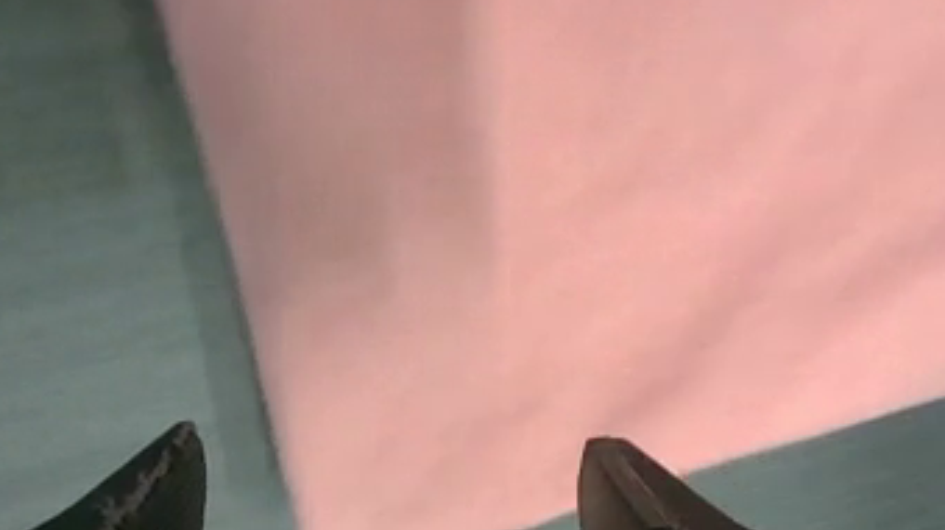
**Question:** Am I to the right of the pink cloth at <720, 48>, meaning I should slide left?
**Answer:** No.

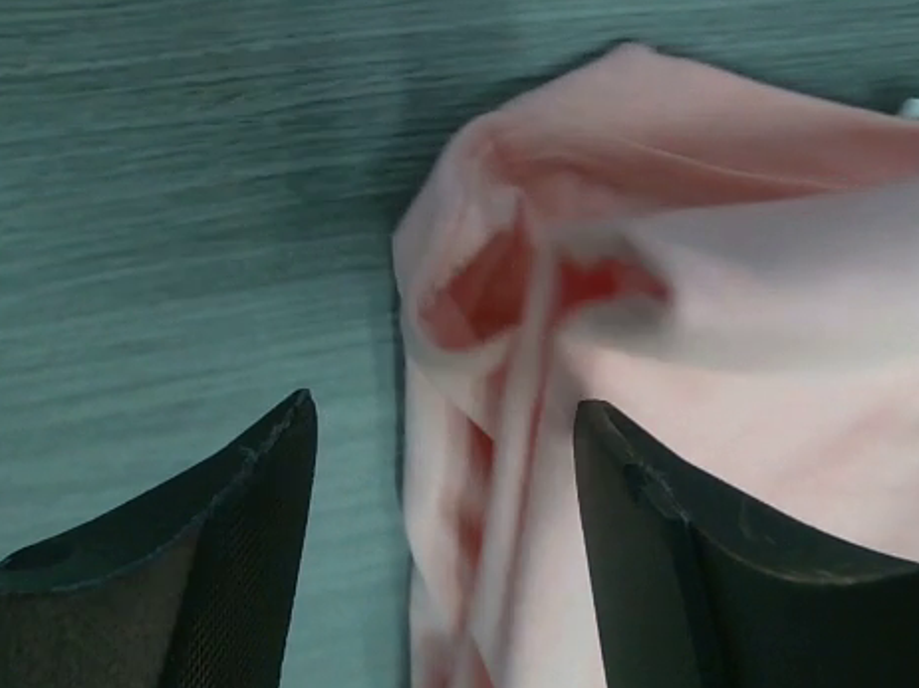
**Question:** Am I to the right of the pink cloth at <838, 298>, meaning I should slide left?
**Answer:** No.

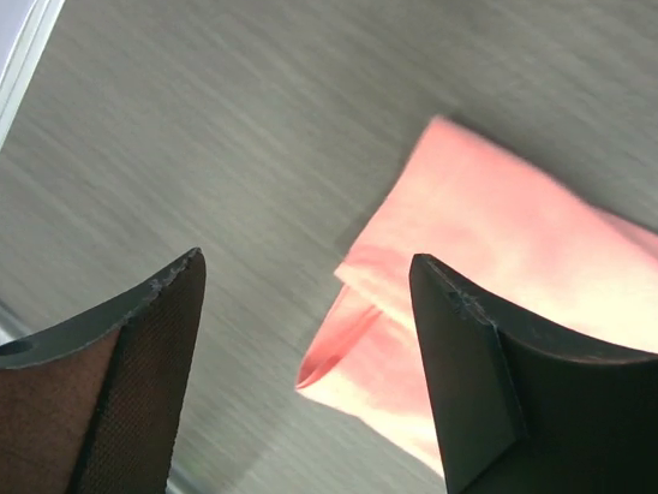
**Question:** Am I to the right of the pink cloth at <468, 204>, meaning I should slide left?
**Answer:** No.

